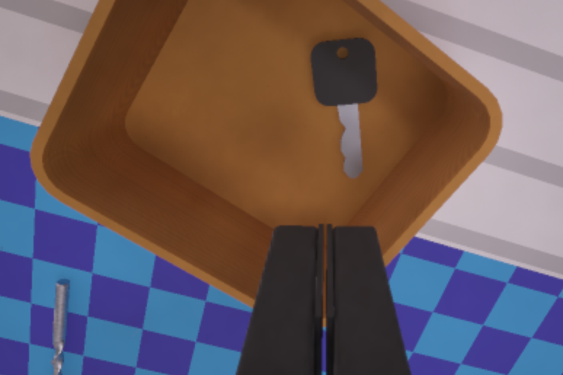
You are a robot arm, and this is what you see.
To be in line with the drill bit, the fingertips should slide 125 millimeters left.
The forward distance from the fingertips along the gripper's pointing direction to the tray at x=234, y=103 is 47 millimeters.
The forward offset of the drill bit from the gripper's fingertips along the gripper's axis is 50 millimeters.
